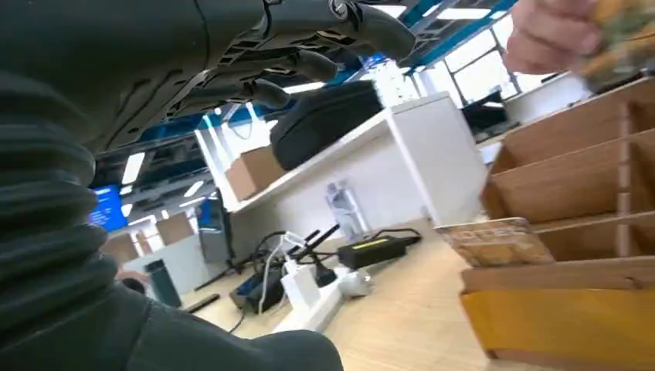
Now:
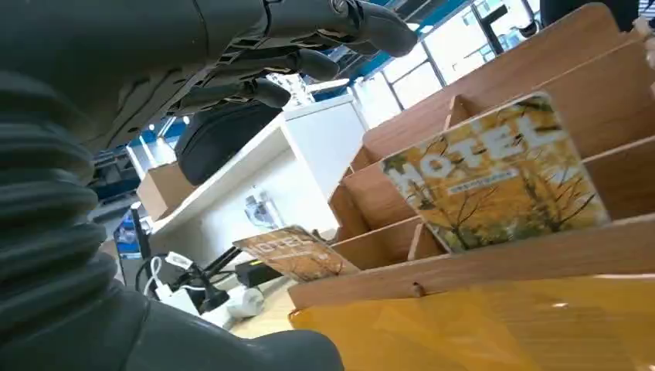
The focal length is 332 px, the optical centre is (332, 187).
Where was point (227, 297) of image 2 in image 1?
[335, 276]
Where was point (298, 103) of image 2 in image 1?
[399, 97]
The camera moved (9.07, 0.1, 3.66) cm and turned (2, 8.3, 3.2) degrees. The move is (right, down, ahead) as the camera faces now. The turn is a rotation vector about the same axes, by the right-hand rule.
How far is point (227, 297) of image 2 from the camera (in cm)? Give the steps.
Same point in image 1: (335, 276)
Lens distortion: small
With the camera's turn undone = (335, 276) rotated by (-2, -8.3, -3.2) degrees = (292, 290)
Parallax in x = 292 - 227 = 65 px
Pixels from centre = 292 - 332 = -40 px
Depth = (focal length * move right - pixels from centre * move ahead) / parallax = (332 * 9.07 - (-40) * 3.66) / 65 = (3011.24 - (-146.4)) / 65 = 3157.64 / 65 = 48.6 cm
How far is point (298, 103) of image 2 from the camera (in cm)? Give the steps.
Same point in image 1: (399, 97)
Lens distortion: small
With the camera's turn undone = (399, 97) rotated by (-2, -8.3, -3.2) degrees = (345, 109)
Parallax in x = 345 - 298 = 47 px
Pixels from centre = 345 - 332 = 13 px
Depth = (focal length * move right - pixels from centre * move ahead) / parallax = (332 * 9.07 - 13 * 3.66) / 47 = (3011.24 - 47.58) / 47 = 2963.66 / 47 = 63.1 cm
